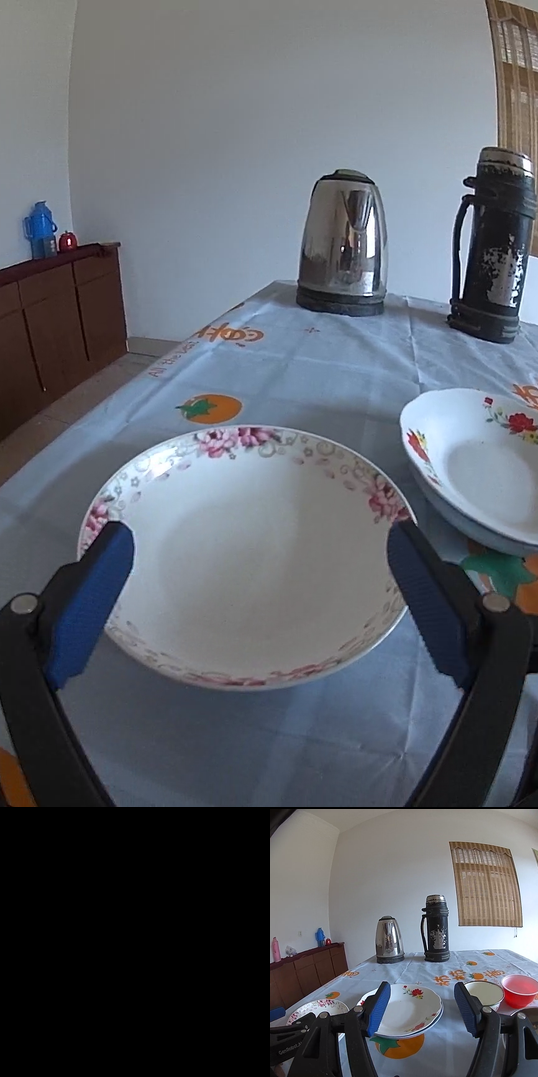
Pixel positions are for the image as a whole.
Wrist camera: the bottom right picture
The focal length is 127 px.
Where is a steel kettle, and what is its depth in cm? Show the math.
Position in the image: (389, 940)
Edge pixels: (375, 940), (402, 938)
Apparent size = √((402 − 375)² + (940 − 938)²) = 27 px
Real size ≈ 15.0 cm
Depth = focal length × real size ÷ apparent size = 127 × 15.0 ÷ 27 = 70.6 cm
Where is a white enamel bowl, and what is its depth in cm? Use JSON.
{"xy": [484, 992], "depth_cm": 27.5}
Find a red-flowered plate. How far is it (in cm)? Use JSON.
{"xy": [410, 1011], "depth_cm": 26.2}
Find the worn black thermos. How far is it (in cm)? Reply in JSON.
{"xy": [437, 930], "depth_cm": 59.7}
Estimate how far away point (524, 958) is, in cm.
54.6
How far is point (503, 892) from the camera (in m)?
1.612
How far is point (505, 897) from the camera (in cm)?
162.6
